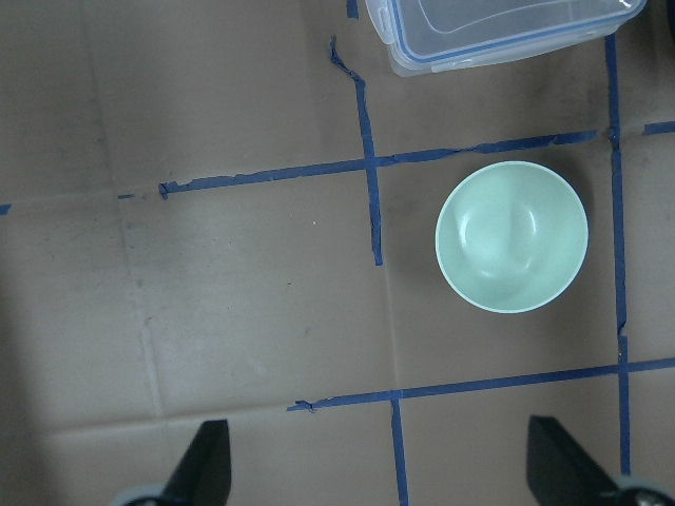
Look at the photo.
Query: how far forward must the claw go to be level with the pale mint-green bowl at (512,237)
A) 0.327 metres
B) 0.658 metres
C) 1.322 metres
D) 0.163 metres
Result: A) 0.327 metres
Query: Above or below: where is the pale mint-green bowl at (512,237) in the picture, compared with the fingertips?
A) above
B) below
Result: A) above
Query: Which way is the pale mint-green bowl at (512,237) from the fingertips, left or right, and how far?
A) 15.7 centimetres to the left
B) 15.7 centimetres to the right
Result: B) 15.7 centimetres to the right
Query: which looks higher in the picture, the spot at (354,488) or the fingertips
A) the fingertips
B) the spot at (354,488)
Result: A) the fingertips
